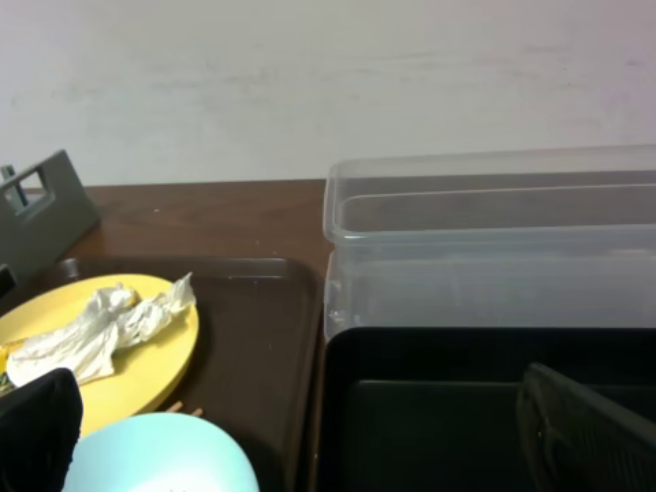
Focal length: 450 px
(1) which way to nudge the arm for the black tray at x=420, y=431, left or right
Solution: Right.
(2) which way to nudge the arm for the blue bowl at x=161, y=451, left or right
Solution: Left.
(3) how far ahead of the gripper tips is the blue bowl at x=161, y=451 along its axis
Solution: 10.2 centimetres.
